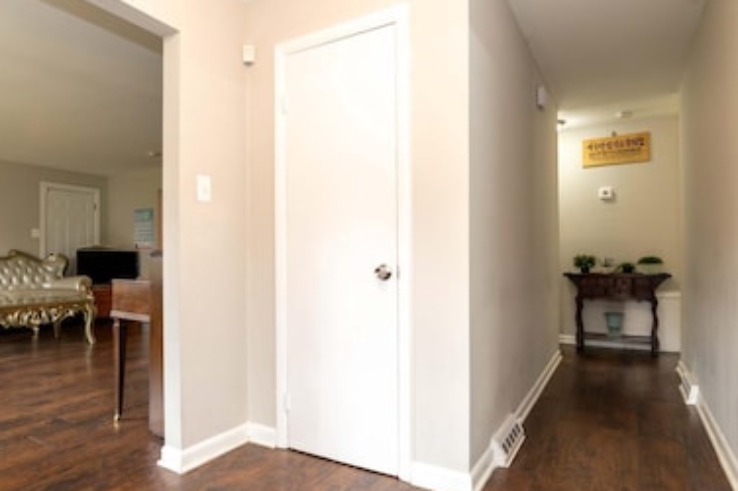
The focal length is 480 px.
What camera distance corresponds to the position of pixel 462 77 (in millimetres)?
2072

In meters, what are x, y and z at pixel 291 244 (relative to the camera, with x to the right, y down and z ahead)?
(-0.42, 0.00, 2.41)

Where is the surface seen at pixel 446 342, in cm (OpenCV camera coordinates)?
(30, 42, 209)

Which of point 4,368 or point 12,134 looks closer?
point 4,368

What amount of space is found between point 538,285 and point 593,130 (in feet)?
9.11

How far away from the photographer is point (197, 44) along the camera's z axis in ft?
7.35

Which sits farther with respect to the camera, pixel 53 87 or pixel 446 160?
pixel 53 87

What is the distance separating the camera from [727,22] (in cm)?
260

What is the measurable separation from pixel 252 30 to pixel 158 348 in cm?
181

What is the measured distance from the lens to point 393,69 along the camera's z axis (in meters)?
2.21

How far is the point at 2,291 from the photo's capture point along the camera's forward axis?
5470mm

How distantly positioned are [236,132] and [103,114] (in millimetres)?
2940

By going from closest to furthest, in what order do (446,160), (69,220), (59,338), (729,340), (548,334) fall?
1. (446,160)
2. (729,340)
3. (548,334)
4. (59,338)
5. (69,220)

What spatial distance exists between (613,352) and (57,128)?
6.36m

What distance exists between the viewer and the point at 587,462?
8.08 feet

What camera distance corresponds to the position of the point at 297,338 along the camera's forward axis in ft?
7.84

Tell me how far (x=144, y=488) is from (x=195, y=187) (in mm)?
1361

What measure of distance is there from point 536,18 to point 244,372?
9.09 ft

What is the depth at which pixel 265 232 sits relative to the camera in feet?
8.12

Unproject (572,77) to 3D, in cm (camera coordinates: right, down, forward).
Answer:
(159, -137, 429)

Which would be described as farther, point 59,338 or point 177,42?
point 59,338

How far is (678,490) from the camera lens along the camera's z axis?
223cm

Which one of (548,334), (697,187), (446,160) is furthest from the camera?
(548,334)
